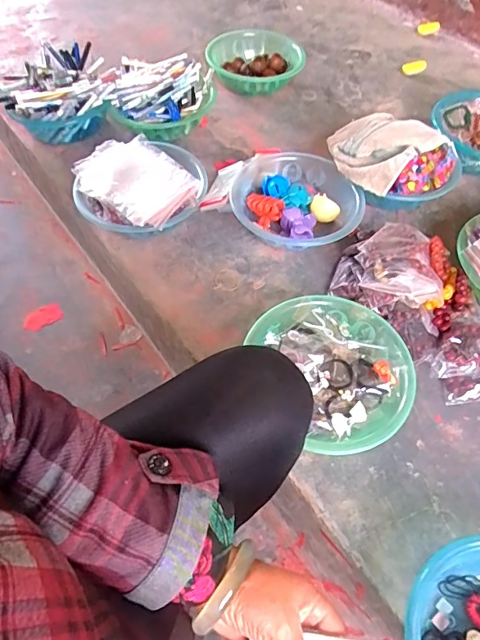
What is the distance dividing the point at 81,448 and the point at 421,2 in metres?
1.54

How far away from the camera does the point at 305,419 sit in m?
0.44

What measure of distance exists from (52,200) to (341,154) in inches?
26.06

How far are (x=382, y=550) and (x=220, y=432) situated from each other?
32.0 centimetres

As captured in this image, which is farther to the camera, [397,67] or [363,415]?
[397,67]

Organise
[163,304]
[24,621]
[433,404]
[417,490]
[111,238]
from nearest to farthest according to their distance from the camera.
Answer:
[24,621], [417,490], [433,404], [163,304], [111,238]

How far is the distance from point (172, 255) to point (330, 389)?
15.48 inches

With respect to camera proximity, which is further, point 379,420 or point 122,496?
point 379,420

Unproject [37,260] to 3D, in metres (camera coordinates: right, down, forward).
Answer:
(-0.475, -0.139, 1.081)

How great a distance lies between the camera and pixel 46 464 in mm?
316

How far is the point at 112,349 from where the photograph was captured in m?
0.95

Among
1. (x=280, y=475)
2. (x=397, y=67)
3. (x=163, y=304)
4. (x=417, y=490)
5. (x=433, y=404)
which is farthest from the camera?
(x=397, y=67)

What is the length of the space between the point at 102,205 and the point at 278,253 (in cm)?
32.2

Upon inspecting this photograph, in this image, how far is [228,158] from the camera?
3.167ft

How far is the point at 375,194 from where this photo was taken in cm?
83.0

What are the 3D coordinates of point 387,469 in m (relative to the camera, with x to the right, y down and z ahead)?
(0.202, 0.206, 0.635)

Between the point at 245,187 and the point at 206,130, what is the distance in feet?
0.81

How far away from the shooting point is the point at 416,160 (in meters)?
0.82

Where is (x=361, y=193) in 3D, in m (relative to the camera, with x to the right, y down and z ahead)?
(0.215, -0.224, 0.817)

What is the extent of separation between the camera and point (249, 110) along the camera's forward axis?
1069 millimetres

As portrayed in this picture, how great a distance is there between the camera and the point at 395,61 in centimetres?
123.3

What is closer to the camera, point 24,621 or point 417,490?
point 24,621

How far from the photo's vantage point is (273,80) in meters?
1.07
